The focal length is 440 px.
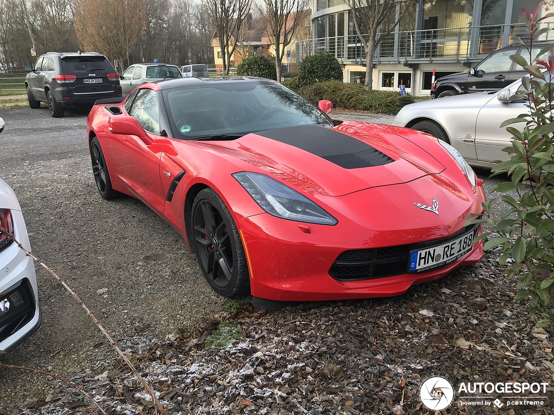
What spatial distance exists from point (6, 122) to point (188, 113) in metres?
12.0

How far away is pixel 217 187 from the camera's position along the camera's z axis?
8.80 feet

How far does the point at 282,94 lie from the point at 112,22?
27.3m

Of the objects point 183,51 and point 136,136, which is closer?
point 136,136

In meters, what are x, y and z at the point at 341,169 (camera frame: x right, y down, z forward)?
(0.41, -0.24, 2.79)

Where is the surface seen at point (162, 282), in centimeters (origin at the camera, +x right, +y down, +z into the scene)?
(-85, 55, 323)

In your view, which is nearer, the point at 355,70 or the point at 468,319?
the point at 468,319

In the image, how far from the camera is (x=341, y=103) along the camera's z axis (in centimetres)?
1298

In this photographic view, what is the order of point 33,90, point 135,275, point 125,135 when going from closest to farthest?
point 135,275 < point 125,135 < point 33,90

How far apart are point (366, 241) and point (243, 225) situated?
69cm

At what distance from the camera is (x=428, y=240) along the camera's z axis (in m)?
2.42

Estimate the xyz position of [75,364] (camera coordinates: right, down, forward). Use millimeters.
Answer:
(-1089, 850, 2354)

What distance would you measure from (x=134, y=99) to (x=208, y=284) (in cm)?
246

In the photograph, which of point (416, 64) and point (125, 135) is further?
point (416, 64)

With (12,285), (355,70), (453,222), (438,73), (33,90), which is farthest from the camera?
(355,70)

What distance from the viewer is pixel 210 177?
2.77 meters

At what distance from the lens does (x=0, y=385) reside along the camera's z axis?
2.22 m

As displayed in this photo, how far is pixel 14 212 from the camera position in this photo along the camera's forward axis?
244 centimetres

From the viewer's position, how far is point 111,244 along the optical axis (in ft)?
13.0

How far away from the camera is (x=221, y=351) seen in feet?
7.53

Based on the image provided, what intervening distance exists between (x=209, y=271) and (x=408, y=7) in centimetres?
1429

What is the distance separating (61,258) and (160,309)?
1367 millimetres

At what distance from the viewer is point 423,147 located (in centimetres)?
340
